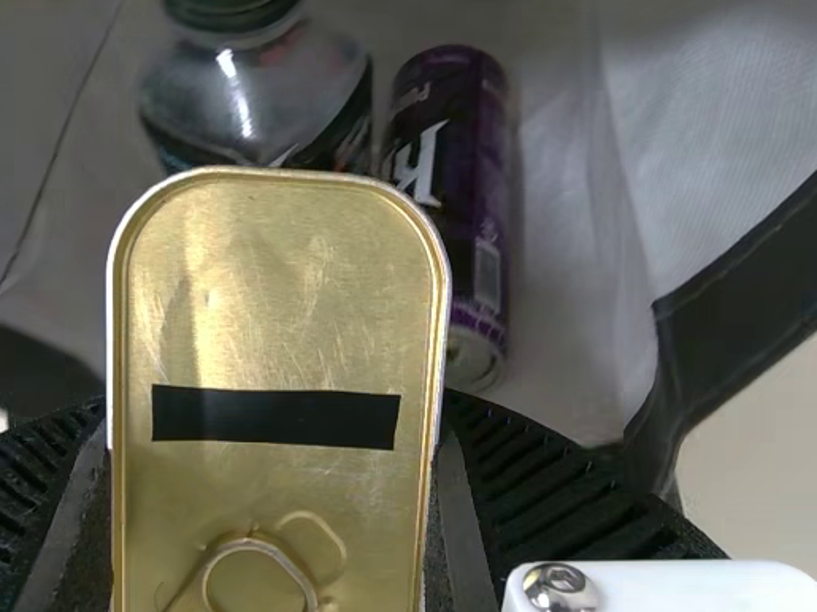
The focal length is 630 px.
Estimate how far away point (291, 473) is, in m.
0.103
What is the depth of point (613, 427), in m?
0.251
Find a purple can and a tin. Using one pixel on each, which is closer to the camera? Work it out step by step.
Purple can: at (448, 132), depth ≈ 24.7 cm
Tin: at (278, 346), depth ≈ 10.1 cm
Compare the depths: 10.1 < 24.7
Answer: tin
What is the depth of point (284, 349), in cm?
10.1
